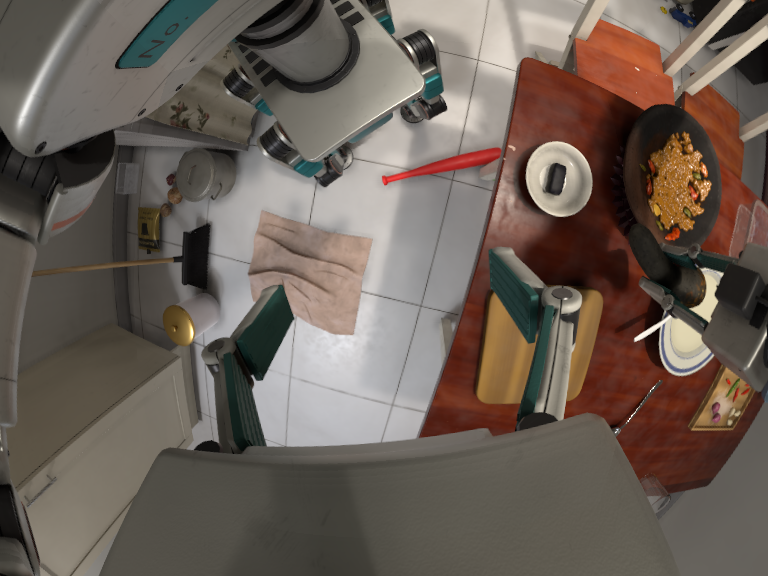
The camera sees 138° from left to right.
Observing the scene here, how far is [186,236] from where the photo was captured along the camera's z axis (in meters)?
1.169

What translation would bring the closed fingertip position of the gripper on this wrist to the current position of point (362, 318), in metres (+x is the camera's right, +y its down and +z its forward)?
(-0.089, 0.122, 1.121)

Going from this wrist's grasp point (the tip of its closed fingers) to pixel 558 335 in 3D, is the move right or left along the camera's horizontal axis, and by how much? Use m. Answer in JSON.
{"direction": "right", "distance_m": 0.060}

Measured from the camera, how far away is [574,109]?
0.352 metres

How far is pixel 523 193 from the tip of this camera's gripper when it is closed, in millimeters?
325

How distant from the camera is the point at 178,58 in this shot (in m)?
0.200

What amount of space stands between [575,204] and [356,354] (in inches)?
44.05

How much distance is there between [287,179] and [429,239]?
604mm

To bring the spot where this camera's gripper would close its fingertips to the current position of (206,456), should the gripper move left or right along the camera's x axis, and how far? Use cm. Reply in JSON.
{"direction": "left", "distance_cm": 3.8}

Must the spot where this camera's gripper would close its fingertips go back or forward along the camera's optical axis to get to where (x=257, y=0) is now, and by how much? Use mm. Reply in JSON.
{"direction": "forward", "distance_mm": 28}

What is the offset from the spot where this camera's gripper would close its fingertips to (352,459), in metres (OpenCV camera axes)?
(-0.007, 0.028, -0.123)

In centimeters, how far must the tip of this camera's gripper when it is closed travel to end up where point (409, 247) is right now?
103.4

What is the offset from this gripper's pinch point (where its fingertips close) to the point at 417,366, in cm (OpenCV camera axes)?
(14.2, 33.2, 115.3)

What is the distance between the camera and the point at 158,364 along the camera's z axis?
1194mm

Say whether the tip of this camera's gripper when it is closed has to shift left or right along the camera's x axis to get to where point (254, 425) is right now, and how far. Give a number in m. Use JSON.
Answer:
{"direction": "left", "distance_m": 0.047}

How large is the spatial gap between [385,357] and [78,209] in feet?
4.012

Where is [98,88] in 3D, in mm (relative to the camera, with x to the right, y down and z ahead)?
(-209, -146, 132)

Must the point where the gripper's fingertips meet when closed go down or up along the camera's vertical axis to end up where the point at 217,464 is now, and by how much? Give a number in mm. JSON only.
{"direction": "down", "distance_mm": 33}

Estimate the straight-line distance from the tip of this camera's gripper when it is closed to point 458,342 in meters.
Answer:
0.328

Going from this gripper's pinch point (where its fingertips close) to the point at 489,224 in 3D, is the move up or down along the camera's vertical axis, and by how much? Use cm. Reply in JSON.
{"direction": "up", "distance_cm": 9.0}
